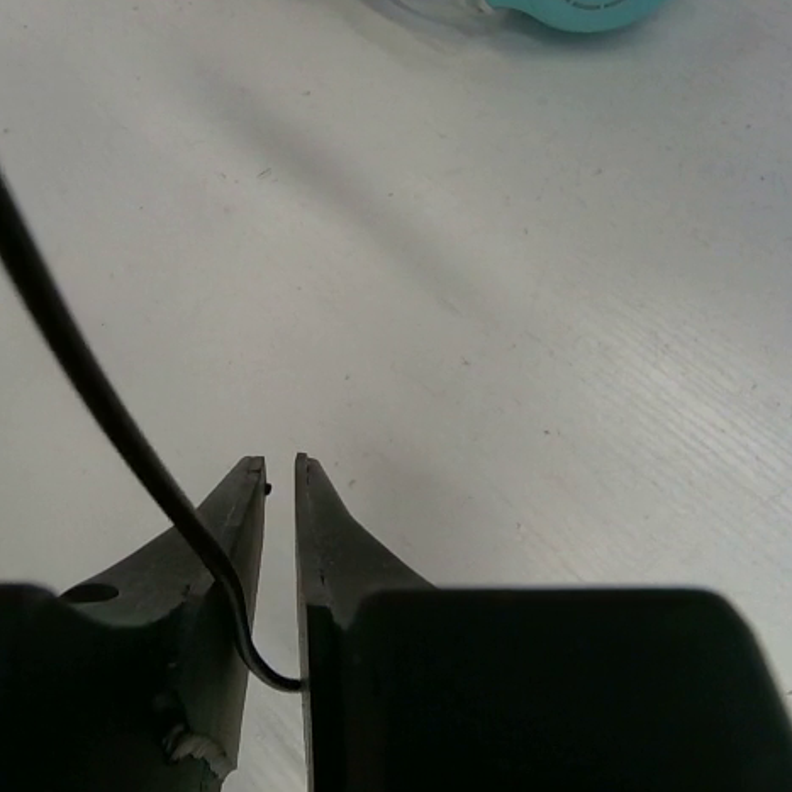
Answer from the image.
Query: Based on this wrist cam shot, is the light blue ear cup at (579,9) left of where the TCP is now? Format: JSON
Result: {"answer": false}
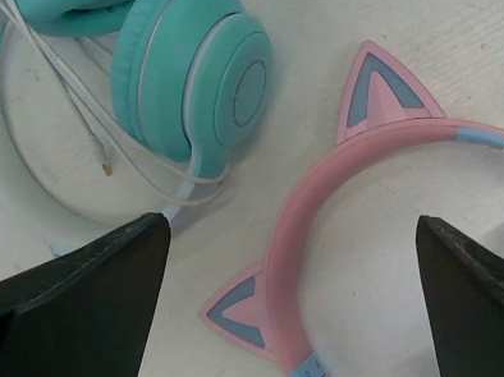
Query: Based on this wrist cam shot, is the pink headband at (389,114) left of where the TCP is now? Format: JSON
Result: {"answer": false}
